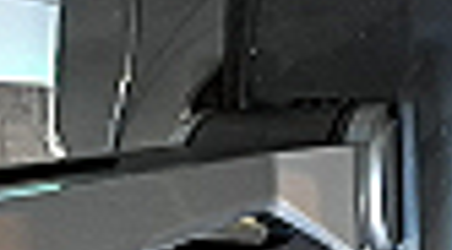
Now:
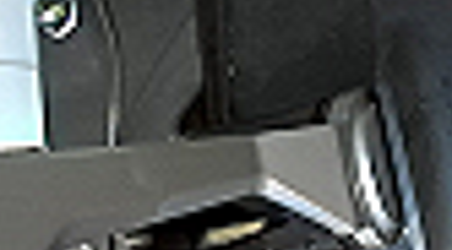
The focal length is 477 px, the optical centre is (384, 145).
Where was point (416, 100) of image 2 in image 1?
[437, 121]
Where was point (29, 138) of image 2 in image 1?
[39, 75]
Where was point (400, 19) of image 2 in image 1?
[435, 35]
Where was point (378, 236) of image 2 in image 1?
out of view
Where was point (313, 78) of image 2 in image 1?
[335, 75]
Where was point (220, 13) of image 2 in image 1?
out of view
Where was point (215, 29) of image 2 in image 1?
[244, 4]
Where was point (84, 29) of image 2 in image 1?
out of view
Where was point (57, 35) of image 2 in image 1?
out of view
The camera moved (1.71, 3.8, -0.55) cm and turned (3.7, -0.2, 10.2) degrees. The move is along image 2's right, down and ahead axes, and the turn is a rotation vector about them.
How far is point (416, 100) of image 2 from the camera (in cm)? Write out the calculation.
Match in image 1: (437, 121)
Lens distortion: small
Corrected for the turn = (437, 121) rotated by (-3.7, 0.2, -10.2) degrees = (436, 143)
Disparity in y = 143 - 100 = 43 px
Pixels from centre = 143 - 145 = -2 px
Depth = (focal length · move down - pixels from centre · move ahead) / disparity = (477 · 3.8 - (-2) · (-0.55)) / 43 = (1812.6 - 1.1) / 43 = 1811.5 / 43 = 42.1 cm
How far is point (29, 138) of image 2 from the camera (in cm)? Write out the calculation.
Match in image 1: (39, 75)
Lens distortion: small
Corrected for the turn = (39, 75) rotated by (-3.7, 0.2, -10.2) degrees = (38, 168)
Disparity in y = 168 - 138 = 30 px
Pixels from centre = 168 - 145 = 23 px
Depth = (focal length · move down - pixels from centre · move ahead) / disparity = (477 · 3.8 - 23 · (-0.55)) / 30 = (1812.6 - (-12.65)) / 30 = 1825.25 / 30 = 60.8 cm
